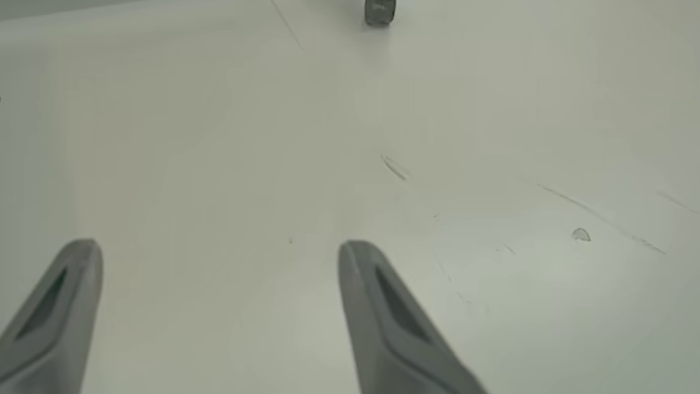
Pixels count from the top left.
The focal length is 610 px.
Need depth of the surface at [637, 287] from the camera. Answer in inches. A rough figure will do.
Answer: Roughly 25in from the viewpoint.
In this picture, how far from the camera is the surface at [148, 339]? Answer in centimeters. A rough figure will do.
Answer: The surface at [148, 339] sits about 51cm away.
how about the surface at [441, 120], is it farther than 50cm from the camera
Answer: Yes.
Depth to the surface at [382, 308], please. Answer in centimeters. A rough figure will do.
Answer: Depth: 9cm.
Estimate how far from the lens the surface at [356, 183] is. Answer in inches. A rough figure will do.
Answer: 27in from the camera.
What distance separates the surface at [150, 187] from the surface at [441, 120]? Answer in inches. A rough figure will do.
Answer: I get 14in.
